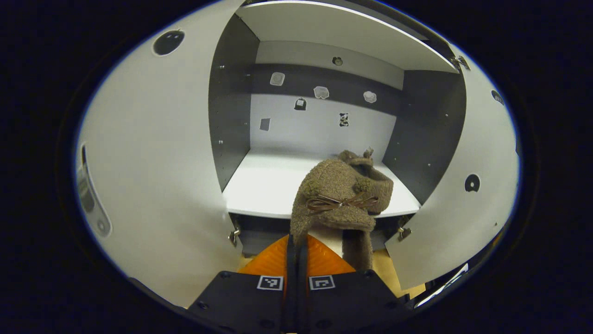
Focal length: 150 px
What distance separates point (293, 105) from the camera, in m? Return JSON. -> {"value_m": 0.417}
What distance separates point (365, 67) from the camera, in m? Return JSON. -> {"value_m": 0.328}
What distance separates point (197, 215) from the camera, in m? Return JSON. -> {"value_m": 0.159}
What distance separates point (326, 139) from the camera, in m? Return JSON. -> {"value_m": 0.481}
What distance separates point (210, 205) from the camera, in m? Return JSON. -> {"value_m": 0.194}
